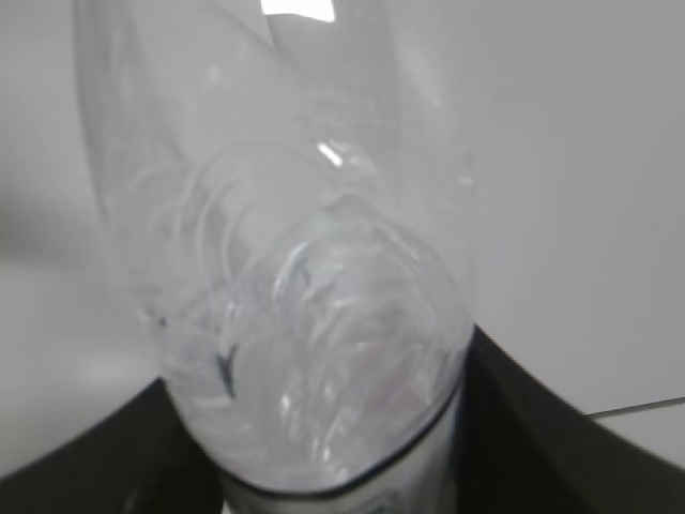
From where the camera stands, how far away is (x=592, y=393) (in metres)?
0.303

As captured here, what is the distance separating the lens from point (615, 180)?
0.987ft

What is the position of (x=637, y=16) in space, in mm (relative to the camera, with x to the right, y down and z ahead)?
(164, -124, 296)

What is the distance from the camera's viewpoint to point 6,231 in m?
0.199

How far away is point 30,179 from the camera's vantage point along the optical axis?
214mm

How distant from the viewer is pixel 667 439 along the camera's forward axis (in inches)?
11.25

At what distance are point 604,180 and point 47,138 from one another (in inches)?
11.31

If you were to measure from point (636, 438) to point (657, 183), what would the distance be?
0.463ft

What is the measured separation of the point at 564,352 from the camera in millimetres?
311

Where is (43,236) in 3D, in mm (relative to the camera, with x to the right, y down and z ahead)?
(-120, -1, 210)

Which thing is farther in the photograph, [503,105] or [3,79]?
[503,105]

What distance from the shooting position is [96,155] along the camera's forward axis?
24.0cm

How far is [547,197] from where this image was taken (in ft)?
1.047

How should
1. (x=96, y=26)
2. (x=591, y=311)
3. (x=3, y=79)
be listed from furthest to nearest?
(x=591, y=311)
(x=96, y=26)
(x=3, y=79)

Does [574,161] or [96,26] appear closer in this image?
[96,26]

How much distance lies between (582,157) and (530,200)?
0.124 ft

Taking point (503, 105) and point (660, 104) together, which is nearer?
point (660, 104)

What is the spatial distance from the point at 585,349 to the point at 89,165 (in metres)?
0.280

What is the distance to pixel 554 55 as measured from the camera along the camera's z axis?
320 millimetres

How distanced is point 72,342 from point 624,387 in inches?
11.01

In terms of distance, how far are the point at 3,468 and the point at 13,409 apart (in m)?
0.019

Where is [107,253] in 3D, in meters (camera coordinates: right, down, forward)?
(-0.104, 0.007, 0.231)

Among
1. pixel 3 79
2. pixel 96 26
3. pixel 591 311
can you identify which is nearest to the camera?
pixel 3 79
